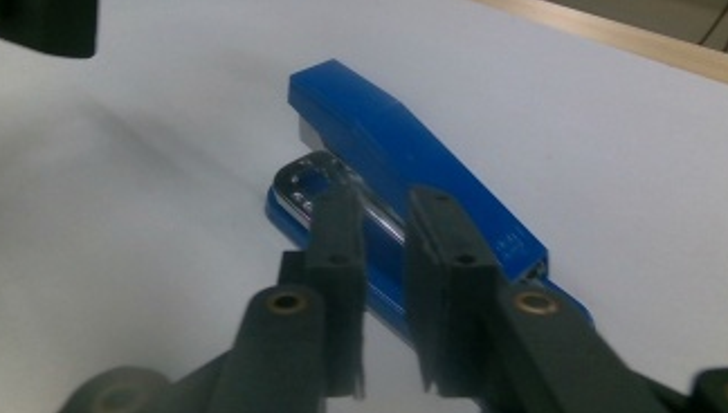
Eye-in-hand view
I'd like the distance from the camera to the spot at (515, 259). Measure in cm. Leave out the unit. 14.8
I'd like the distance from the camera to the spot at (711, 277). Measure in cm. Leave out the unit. 19.2
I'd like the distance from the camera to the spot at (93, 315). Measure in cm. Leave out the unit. 17.3
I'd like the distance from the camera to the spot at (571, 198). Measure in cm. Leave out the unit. 22.4
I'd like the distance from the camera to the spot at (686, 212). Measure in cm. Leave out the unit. 21.9
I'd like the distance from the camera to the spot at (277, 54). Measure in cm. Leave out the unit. 32.9
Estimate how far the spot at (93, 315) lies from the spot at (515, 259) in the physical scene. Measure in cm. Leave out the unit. 14.8
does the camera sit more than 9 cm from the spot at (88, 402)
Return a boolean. false
